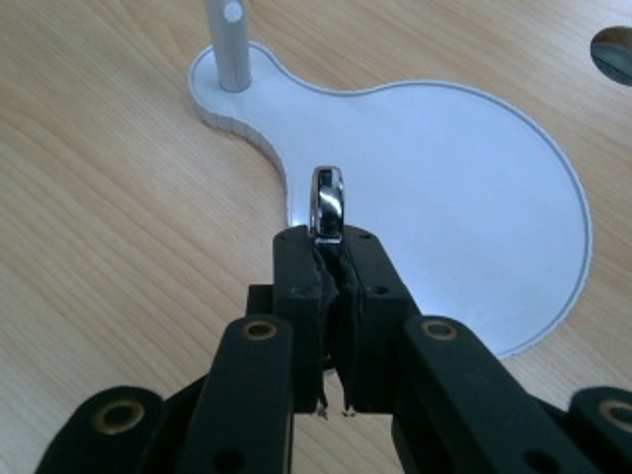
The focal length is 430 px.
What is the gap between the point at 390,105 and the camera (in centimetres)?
26.4

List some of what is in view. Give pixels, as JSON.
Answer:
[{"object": "small shiny metal ring", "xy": [326, 204]}]

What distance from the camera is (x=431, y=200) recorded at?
0.25m

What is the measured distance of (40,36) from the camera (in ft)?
0.91

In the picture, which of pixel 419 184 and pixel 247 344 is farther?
pixel 419 184

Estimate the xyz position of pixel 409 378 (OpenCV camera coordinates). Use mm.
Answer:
(15, 23, 72)

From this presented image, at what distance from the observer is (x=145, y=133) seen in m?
0.26

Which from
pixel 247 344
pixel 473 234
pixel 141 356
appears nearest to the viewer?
pixel 247 344

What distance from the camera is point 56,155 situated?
251mm

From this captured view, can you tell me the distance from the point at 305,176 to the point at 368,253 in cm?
15.4

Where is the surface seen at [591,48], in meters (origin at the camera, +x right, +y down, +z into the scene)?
(0.193, -0.133, 0.315)

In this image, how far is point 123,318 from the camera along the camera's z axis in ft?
0.74

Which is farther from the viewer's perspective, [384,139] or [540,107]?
[540,107]

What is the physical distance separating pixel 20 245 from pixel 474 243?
0.26 meters

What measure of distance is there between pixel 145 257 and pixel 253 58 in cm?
14.1

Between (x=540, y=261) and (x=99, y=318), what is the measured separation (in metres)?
0.24

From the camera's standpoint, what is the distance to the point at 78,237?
0.24 m

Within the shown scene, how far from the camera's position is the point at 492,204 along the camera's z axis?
0.25 m
